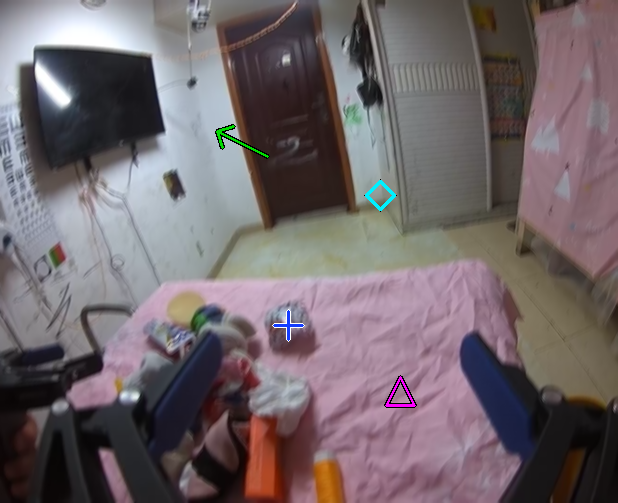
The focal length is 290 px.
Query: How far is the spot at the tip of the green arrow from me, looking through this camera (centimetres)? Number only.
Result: 240.3
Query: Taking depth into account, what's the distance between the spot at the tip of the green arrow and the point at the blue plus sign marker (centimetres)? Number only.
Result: 253.0
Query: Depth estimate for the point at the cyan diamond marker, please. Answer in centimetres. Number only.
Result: 264.4
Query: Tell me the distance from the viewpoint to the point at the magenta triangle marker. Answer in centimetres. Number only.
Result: 23.4
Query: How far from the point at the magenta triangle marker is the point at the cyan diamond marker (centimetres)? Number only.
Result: 256.7
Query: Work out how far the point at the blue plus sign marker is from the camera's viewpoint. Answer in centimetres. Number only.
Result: 31.9
